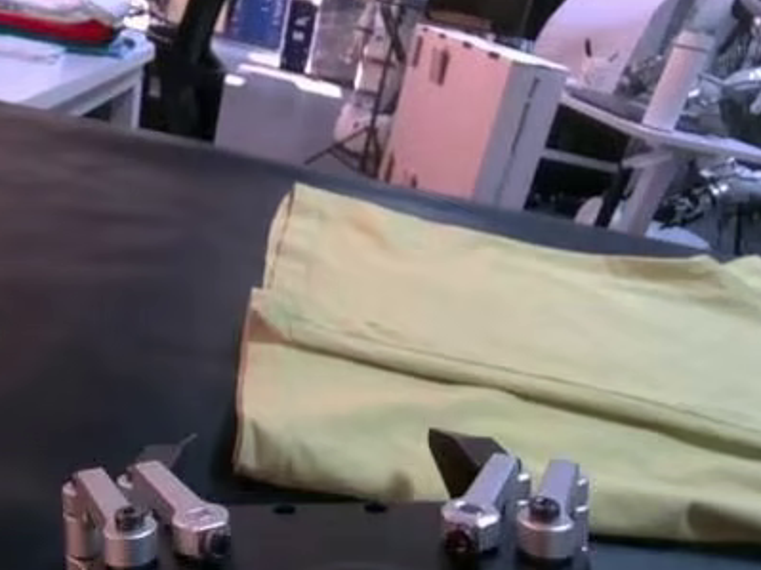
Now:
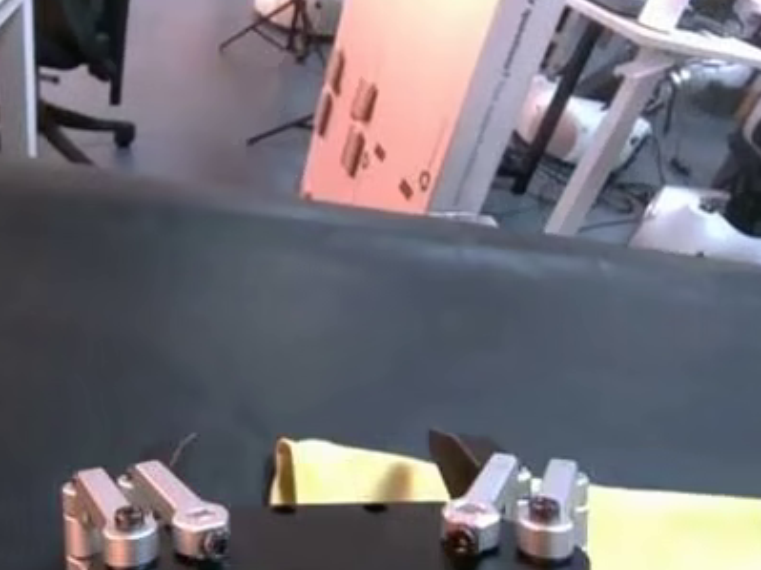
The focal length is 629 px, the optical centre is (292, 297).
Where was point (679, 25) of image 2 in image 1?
[680, 128]
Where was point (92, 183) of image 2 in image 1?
[159, 138]
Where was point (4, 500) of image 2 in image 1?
[89, 220]
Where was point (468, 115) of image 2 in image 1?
[482, 188]
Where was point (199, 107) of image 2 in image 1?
hidden
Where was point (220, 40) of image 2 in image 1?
[303, 159]
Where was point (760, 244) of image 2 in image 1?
out of view
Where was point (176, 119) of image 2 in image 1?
hidden
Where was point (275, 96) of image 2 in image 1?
hidden
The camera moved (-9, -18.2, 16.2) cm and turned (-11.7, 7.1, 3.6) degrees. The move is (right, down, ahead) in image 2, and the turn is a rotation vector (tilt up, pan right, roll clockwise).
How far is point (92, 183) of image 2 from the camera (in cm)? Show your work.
In image 1: (159, 138)
Lens distortion: small
With the camera's turn undone = (159, 138) rotated by (11.7, -7.1, -3.6) degrees = (45, -5)
Parallax in y = -5 - 183 = -188 px
Pixels from centre = -5 - 297 = -302 px
Depth = (focal length · move down - pixels from centre · move ahead) / parallax = (629 · (-18.2) - (-302) · 16.2) / (-188) = (-11447.8 - (-4892.4)) / (-188) = -6555.4 / (-188) = 34.9 cm
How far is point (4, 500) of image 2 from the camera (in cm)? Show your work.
In image 1: (89, 220)
Lens distortion: small
With the camera's turn undone = (89, 220) rotated by (11.7, -7.1, -3.6) degrees = (-23, 94)
Parallax in y = 94 - 500 = -406 px
Pixels from centre = 94 - 297 = -203 px
Depth = (focal length · move down - pixels from centre · move ahead) / parallax = (629 · (-18.2) - (-203) · 16.2) / (-406) = (-11447.8 - (-3288.6)) / (-406) = -8159.2 / (-406) = 20.1 cm
